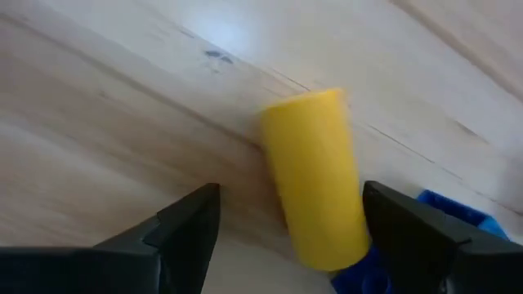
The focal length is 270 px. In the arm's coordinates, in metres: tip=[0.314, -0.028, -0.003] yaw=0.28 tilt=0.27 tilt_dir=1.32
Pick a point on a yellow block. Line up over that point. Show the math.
Yellow block: pixel (317, 176)
Going straight down, the gripper lands at: (291, 194)
Gap right in the picture ≈ 0.004 m
Gap up in the picture ≈ 0.011 m
Picture right, in the arm's axes = (cos(yaw), sin(yaw)) = (cos(0.28), sin(0.28)) = (0.961, 0.276)
Picture up, in the arm's axes = (-sin(yaw), cos(yaw)) = (-0.276, 0.961)
Move = gap right · picture right + gap up · picture up = 0.004 · (0.961, 0.276) + 0.011 · (-0.276, 0.961) = (0.001, 0.012) m
New position = tip + move = (0.314, -0.028) + (0.001, 0.012) = (0.315, -0.016) m
Length of the move = √(0.001² + 0.012²) = 0.012 m
Lined up before moving (within 0.02 m)? 0.012 < 0.02, so yes
